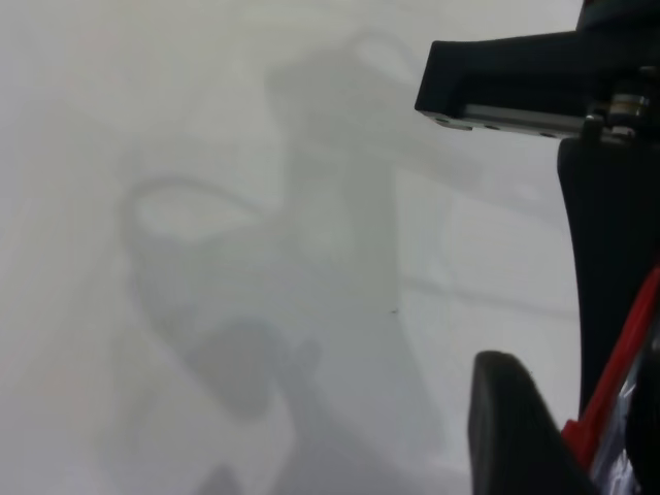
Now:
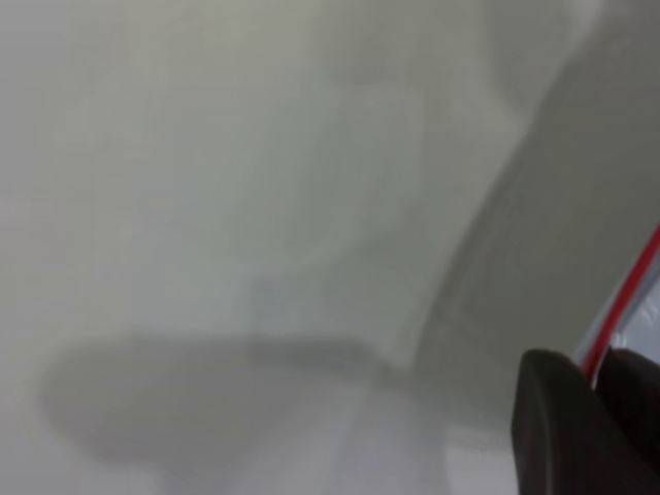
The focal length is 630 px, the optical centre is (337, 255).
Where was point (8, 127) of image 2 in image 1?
out of view
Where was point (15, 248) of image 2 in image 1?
out of view
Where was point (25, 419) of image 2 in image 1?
out of view
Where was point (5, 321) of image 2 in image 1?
out of view
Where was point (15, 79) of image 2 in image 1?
out of view
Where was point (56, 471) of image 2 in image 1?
out of view
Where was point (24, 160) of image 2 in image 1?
out of view
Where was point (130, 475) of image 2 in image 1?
out of view
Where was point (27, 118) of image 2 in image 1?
out of view
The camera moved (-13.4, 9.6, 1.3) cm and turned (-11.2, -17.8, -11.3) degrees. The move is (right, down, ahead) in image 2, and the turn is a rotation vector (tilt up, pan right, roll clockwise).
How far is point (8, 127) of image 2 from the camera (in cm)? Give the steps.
In image 1: out of view, so can't triangulate
Depth ≈ 17.8 cm
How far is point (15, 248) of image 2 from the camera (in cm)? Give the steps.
In image 1: out of view, so can't triangulate
Depth ≈ 17.4 cm
